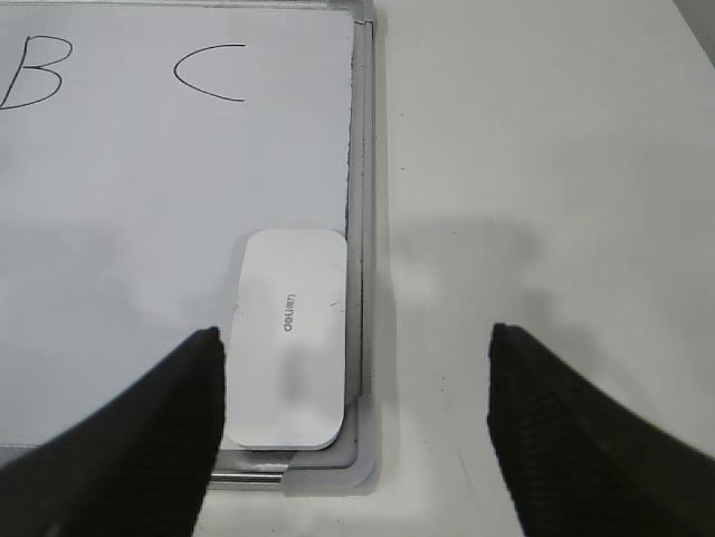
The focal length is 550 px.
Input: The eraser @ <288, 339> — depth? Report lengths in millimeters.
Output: The eraser @ <288, 339> is at a depth of 293 millimeters.
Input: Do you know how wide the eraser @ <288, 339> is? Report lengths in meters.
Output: The eraser @ <288, 339> is approximately 0.061 meters in width.
